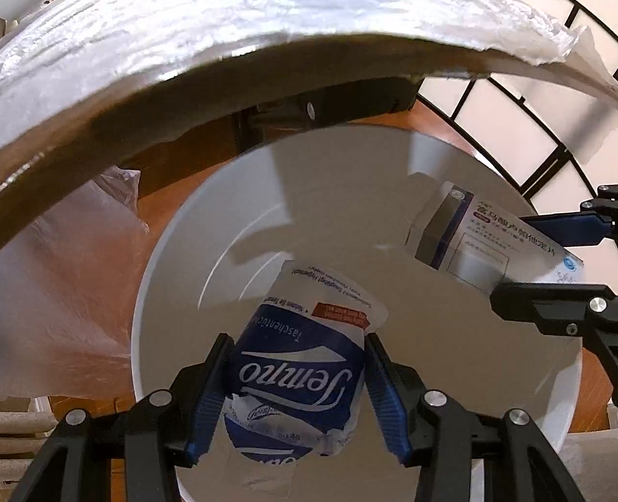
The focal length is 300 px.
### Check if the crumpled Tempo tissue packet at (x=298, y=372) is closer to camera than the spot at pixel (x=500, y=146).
Yep.

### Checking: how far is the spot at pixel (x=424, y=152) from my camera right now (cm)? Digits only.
16.8

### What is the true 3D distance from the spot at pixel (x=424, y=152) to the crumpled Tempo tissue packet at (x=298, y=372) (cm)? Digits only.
14.7

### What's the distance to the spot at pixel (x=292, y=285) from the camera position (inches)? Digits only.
4.2

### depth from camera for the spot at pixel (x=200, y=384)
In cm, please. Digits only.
7.5

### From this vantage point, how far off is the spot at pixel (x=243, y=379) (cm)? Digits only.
8.3

